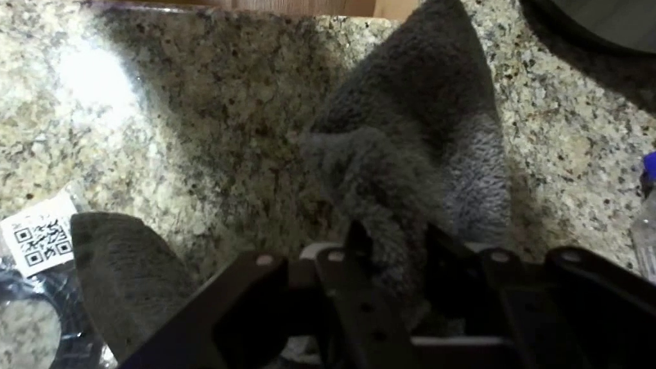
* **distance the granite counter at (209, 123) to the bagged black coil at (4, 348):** 23 cm
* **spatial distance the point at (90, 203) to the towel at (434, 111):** 30 cm
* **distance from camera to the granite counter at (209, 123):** 39 cm
